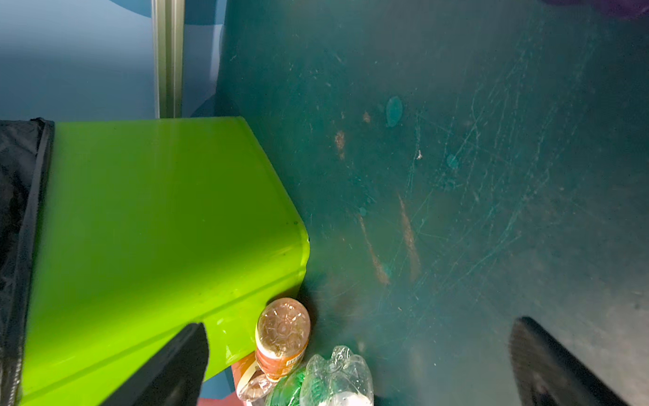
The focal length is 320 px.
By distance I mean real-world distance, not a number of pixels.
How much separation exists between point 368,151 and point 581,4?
0.492 ft

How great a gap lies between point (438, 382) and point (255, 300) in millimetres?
192

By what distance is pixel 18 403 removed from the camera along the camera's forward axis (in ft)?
0.799

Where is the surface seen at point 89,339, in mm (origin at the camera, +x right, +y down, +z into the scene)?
(-164, 87, 251)

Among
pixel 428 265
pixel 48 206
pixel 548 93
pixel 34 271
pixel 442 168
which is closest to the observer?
pixel 548 93

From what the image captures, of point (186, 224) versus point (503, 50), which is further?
point (186, 224)

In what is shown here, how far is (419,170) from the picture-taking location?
202 mm

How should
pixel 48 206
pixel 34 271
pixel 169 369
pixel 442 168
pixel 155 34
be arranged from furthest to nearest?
1. pixel 155 34
2. pixel 48 206
3. pixel 34 271
4. pixel 442 168
5. pixel 169 369

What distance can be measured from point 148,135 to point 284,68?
0.565 ft

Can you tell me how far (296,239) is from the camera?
346 millimetres

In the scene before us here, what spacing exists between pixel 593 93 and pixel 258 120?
1.149ft

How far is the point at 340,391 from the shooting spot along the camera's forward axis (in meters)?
0.280

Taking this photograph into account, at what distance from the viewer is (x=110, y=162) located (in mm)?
327

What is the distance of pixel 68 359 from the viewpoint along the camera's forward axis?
9.73 inches

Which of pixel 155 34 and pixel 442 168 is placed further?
pixel 155 34

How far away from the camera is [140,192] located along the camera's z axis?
316 millimetres

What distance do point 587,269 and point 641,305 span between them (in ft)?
0.065

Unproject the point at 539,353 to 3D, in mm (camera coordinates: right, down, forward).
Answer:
(53, 34, 80)

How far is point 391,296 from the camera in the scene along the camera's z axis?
0.256 m

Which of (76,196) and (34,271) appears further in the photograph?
(76,196)

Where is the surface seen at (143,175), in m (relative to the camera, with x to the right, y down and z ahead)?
(-0.179, -0.029, 0.329)

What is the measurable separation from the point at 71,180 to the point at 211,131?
0.481ft

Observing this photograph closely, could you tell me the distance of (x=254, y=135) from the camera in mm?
420
